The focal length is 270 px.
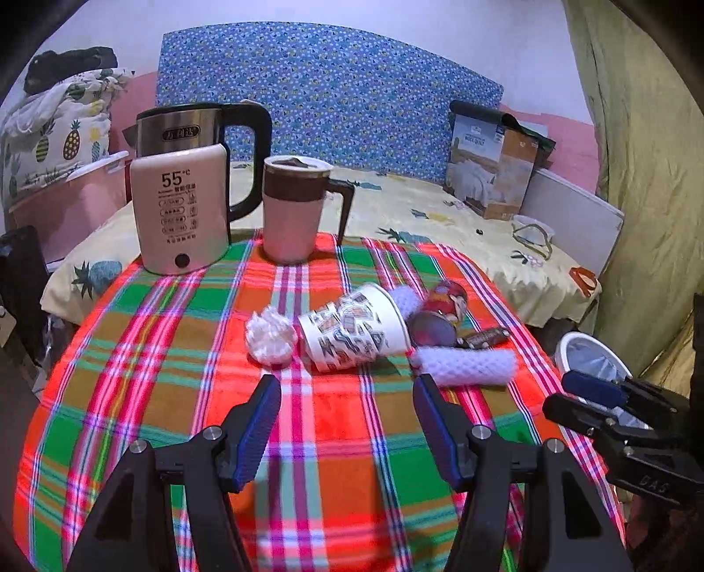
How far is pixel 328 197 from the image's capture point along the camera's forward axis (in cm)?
90.1

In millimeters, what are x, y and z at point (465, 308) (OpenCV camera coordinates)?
(128, 0, 281)

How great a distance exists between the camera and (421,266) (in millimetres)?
414

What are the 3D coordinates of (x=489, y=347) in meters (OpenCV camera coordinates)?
(0.165, 0.047, 0.288)

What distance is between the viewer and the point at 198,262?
1.036 ft

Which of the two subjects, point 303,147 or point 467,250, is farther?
point 303,147

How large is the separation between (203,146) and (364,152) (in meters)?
1.237

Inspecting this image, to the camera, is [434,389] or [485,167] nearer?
[434,389]

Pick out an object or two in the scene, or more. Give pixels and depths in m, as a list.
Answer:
- pink electric kettle (185, 193): 0.253 m
- crumpled white tissue ball (269, 335): 0.211 m
- lidded mug (295, 206): 0.310 m
- desk (131, 352): 0.194 m
- printed paper cup (352, 334): 0.215 m

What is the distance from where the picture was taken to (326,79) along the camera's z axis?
0.978m

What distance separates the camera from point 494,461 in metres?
0.060

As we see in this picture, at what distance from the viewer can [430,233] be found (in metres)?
0.785

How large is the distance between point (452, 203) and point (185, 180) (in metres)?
1.270

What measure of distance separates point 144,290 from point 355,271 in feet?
0.931

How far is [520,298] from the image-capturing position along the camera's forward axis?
0.699 metres

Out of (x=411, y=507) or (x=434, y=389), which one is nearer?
(x=434, y=389)

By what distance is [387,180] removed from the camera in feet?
4.253

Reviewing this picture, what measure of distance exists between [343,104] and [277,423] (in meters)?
1.432
